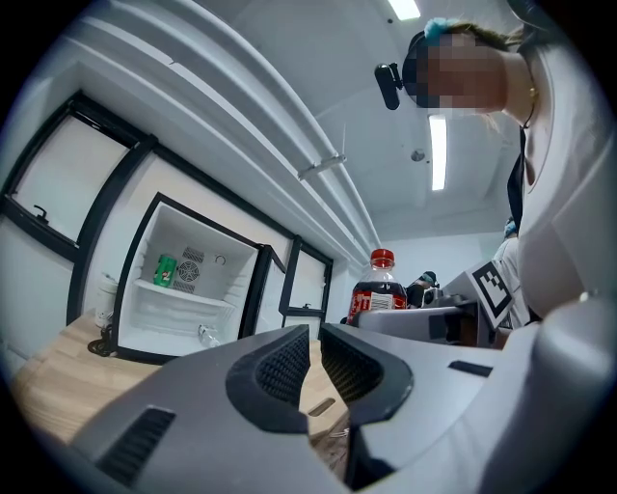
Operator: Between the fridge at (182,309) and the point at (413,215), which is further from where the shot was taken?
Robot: the point at (413,215)
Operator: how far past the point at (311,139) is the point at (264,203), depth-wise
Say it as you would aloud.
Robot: forty-two centimetres
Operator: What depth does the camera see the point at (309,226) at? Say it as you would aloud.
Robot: one hundred fifty-seven centimetres
